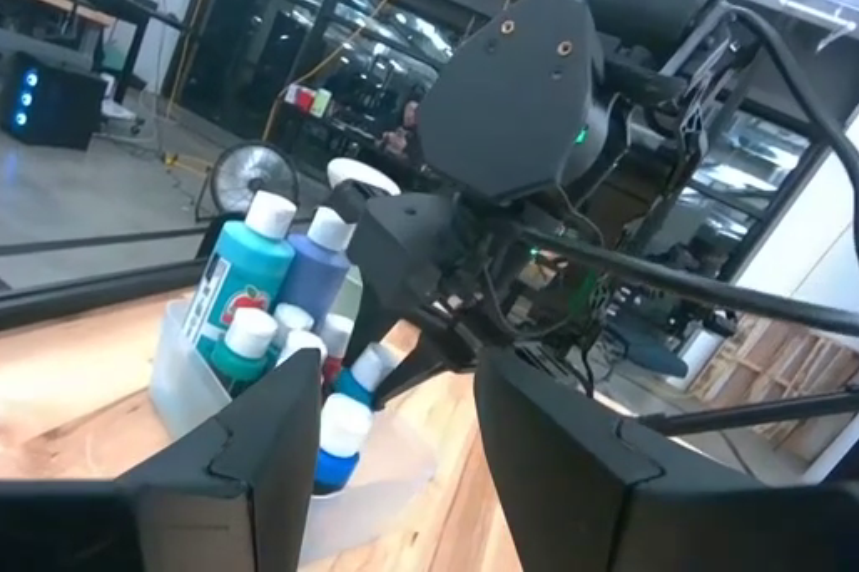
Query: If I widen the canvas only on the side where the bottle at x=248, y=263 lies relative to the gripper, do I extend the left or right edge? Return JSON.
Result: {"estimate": "left"}
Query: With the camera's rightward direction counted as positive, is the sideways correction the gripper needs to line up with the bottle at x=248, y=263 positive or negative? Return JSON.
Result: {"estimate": "negative"}
